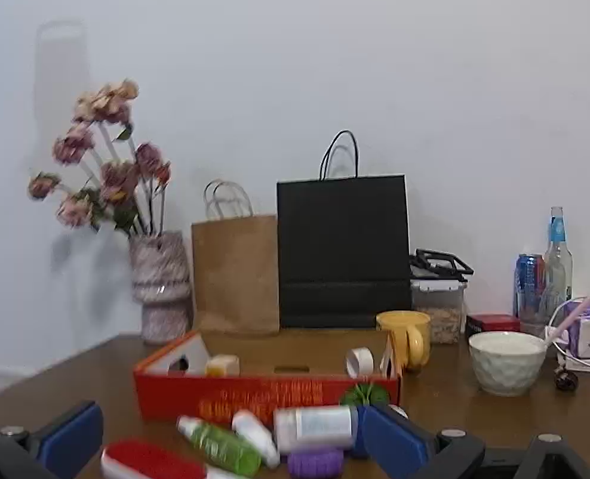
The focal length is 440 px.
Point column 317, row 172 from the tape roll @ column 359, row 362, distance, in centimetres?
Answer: Approximately 46.0cm.
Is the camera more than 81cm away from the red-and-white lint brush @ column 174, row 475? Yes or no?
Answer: No.
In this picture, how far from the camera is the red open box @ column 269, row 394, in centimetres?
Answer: Approximately 48.8cm.
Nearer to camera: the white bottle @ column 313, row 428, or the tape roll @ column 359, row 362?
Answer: The white bottle.
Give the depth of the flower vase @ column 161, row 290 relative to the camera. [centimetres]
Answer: Approximately 91.6cm.
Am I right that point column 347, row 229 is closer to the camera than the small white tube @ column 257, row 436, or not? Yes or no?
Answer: No.
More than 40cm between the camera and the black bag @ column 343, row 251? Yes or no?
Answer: Yes.
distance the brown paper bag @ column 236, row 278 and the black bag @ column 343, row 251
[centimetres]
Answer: Approximately 24.2cm.
